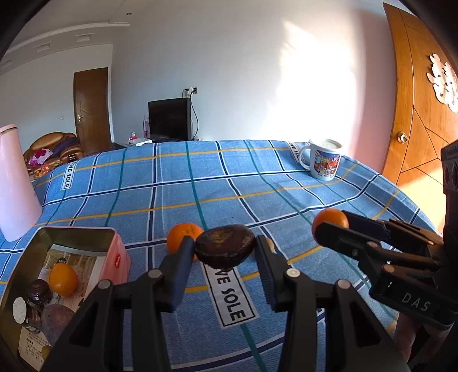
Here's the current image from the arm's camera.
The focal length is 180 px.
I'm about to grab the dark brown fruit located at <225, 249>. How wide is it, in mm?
Around 40 millimetres across.
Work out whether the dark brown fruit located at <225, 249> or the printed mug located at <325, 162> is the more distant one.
Probably the printed mug.
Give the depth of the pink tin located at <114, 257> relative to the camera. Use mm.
It's roughly 138 millimetres from the lens.
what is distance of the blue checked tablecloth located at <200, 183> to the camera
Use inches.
Depth: 13.8 inches.
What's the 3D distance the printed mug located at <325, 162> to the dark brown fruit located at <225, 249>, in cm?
That's roughly 39.0 centimetres.
